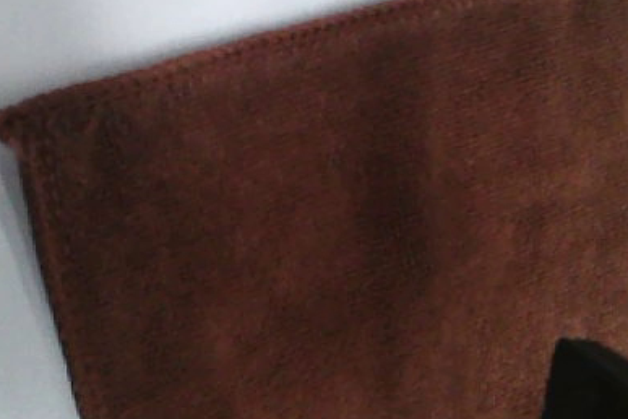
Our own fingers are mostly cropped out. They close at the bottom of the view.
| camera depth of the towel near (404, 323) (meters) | 0.159 |
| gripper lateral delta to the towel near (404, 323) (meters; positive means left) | -0.033 |
